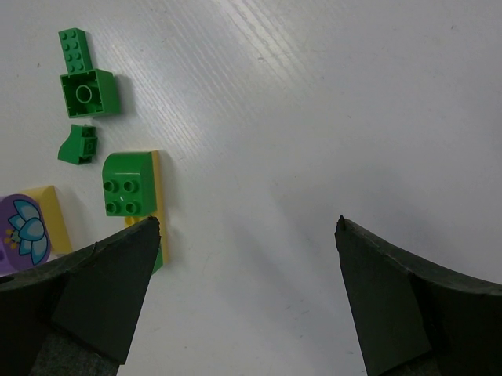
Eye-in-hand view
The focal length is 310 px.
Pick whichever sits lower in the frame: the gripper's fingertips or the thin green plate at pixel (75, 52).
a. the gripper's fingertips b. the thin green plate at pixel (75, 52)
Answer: a
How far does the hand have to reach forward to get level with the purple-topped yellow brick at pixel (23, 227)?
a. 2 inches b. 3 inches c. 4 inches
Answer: a
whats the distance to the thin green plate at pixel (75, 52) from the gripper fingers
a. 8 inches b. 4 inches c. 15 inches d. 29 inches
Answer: a
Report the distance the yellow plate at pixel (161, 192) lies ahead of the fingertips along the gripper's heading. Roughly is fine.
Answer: 3 inches
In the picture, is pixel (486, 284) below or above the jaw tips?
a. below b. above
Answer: a
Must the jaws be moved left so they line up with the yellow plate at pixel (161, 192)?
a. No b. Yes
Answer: b
